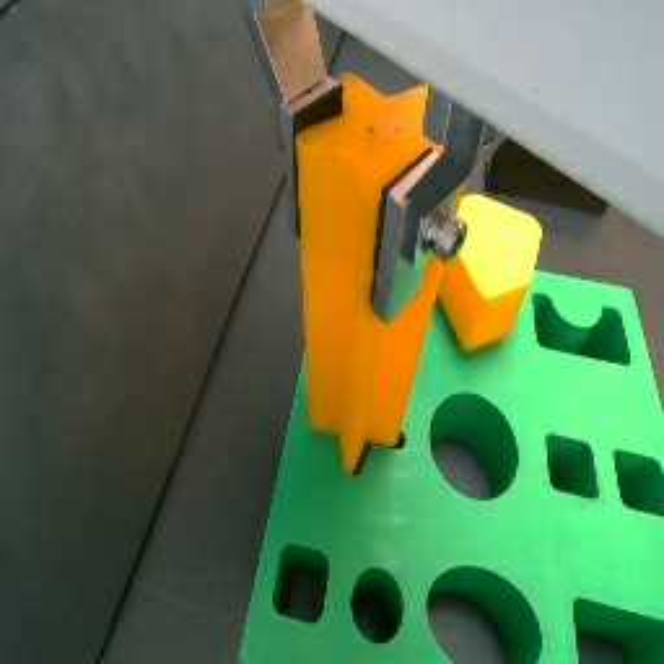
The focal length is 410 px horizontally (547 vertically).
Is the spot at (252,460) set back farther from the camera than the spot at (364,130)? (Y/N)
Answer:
Y.
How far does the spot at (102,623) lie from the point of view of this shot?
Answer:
23.7cm.
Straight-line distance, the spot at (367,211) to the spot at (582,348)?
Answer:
27.2cm.
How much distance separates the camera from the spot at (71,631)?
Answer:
22.5cm.
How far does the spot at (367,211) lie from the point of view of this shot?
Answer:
12.6cm.
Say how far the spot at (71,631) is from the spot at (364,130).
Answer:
25.1cm.
